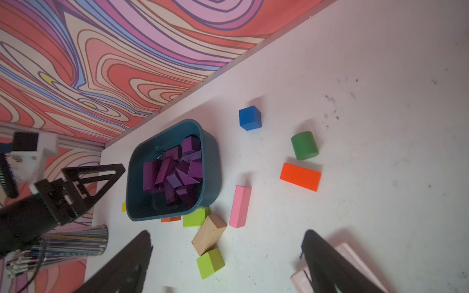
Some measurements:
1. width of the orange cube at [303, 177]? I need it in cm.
I'd say 2.4 centimeters.
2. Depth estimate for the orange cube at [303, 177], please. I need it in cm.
About 23.4 centimeters.
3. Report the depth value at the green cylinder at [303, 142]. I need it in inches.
Estimated at 9.0 inches.
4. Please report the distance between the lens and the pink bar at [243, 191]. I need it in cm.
It's roughly 26.6 centimeters from the lens.
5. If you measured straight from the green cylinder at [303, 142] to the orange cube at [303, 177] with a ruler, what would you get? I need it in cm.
Close to 4.6 centimeters.
